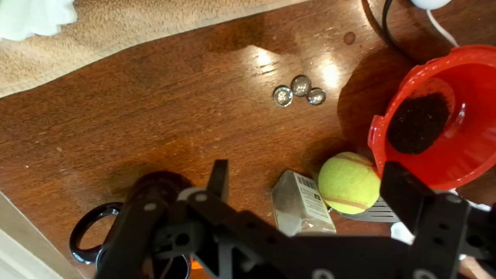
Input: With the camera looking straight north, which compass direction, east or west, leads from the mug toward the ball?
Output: East
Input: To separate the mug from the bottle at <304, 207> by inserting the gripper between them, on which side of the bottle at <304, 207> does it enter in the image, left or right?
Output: Left
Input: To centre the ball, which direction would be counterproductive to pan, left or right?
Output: Left
